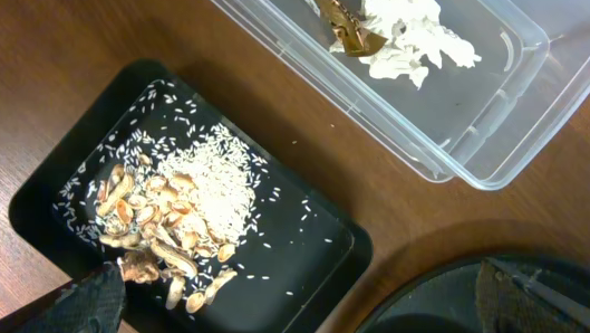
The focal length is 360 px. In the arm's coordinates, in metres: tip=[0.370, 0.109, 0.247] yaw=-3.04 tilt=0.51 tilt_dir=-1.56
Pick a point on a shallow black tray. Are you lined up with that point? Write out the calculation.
Shallow black tray: pixel (259, 319)
Where the gripper would land: (289, 202)
Error right in the image ≈ -0.028 m
Error up in the image ≈ -0.111 m
Image right, in the arm's axes = (cos(yaw), sin(yaw)) = (cos(-3.04), sin(-3.04)) = (-0.995, -0.101)
Image up, in the arm's axes = (-sin(yaw), cos(yaw)) = (0.101, -0.995)
Move = error right · image right + error up · image up = -0.028 · (-0.995, -0.101) + (-0.111) · (0.101, -0.995) = (0.017, 0.113) m
Goal = tip + move = (0.370, 0.109) + (0.017, 0.113) = (0.387, 0.222) m
Distance to move = √(0.017² + 0.113²) = 0.114 m
Lined up (within 0.02 m)? 0.114 ≥ 0.02, so no
